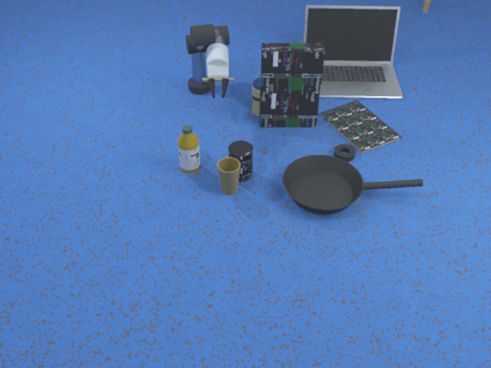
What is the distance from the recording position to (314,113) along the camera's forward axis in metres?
1.847

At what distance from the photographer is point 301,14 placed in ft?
8.240

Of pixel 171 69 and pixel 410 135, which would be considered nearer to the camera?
pixel 410 135

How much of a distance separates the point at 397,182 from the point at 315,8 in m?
0.841

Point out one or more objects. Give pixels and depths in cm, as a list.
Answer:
- pan (330, 184): 167.4 cm

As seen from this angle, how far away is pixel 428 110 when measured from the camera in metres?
1.970

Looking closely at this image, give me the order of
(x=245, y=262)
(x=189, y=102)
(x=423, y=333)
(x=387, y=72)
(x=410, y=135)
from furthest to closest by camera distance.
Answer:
(x=387, y=72) > (x=189, y=102) > (x=410, y=135) > (x=245, y=262) > (x=423, y=333)

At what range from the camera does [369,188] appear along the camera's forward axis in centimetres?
161.3

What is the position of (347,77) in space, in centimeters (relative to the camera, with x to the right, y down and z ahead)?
(39.1, -40.9, 210.4)

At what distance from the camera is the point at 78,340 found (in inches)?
50.52

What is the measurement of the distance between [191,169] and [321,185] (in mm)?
402

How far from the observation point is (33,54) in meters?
2.239

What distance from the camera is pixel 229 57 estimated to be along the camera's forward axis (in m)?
2.228

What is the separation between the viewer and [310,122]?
6.143ft

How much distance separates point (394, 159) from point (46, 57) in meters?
1.427

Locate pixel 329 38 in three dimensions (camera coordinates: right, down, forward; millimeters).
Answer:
(326, -564, 2137)

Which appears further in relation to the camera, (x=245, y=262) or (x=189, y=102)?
(x=189, y=102)

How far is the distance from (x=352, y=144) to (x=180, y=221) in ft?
2.100
